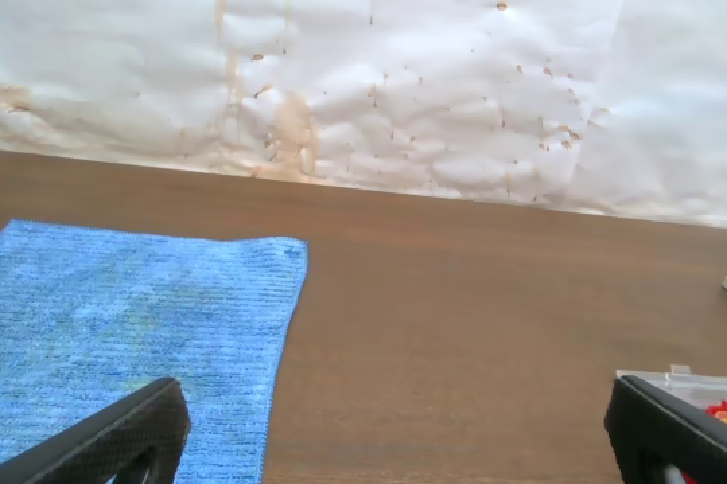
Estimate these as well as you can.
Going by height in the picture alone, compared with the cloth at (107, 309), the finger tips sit lower.
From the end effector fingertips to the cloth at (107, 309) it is 340 mm.
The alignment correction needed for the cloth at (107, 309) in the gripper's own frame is 240 mm to the left and 130 mm down.
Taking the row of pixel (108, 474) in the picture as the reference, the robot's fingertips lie above it.
